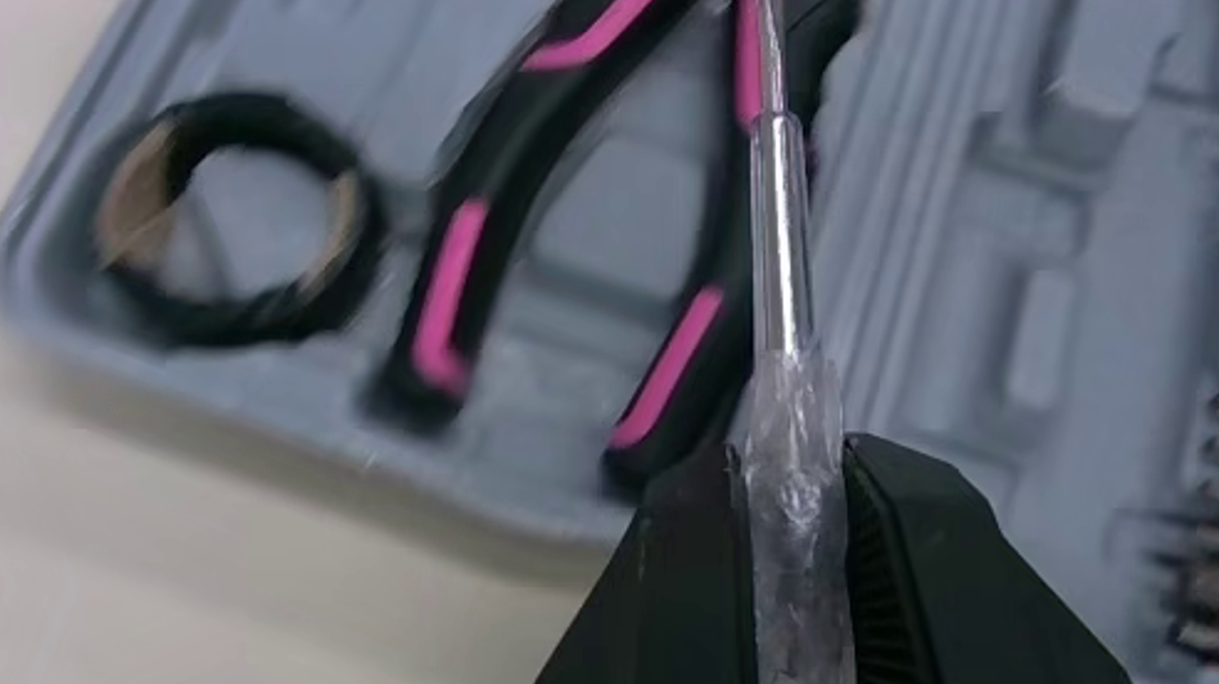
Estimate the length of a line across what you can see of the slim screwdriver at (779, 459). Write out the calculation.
Real size: about 1.0 cm
Edge pixels: (740, 461), (841, 456)
Size in pixels = sqrt((841 - 740)^2 + (461 - 456)^2) = 101 px
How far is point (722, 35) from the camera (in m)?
0.169
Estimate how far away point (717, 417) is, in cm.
14.2
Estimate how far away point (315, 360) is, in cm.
13.9
